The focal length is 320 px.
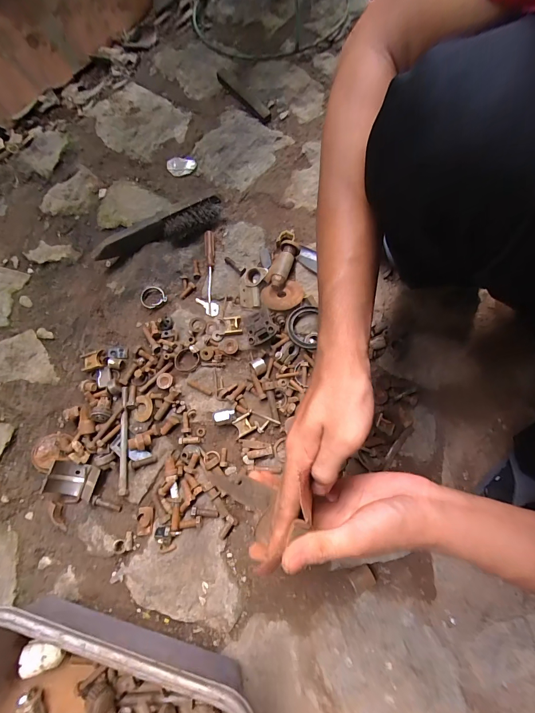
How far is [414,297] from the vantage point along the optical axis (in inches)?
21.50

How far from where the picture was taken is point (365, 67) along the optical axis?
0.226 metres

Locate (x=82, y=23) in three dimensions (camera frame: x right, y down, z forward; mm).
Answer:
(-378, -679, 658)

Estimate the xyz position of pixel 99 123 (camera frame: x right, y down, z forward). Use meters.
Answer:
(-0.324, -0.451, 0.624)

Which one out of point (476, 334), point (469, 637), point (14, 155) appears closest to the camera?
point (469, 637)

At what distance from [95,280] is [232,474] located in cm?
39.9

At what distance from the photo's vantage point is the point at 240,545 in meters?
0.459

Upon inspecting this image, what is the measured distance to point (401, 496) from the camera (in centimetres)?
25.4

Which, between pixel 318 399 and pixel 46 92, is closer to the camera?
pixel 318 399

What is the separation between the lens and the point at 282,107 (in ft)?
2.079

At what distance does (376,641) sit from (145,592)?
0.310 metres

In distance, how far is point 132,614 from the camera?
1.451ft

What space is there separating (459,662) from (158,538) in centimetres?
42.0

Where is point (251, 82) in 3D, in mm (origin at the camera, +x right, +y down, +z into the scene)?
(-31, -540, 637)

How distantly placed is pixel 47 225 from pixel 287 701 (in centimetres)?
81.5

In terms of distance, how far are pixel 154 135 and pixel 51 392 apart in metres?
0.502

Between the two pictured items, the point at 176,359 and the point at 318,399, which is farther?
the point at 176,359

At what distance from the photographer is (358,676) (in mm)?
411

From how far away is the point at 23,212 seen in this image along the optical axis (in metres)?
0.588

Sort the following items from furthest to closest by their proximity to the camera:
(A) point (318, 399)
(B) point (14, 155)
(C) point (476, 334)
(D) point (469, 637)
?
(B) point (14, 155) > (C) point (476, 334) > (D) point (469, 637) > (A) point (318, 399)

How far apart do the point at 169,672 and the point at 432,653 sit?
1.090ft

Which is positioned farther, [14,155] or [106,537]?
[14,155]

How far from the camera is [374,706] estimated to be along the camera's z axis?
0.400 meters
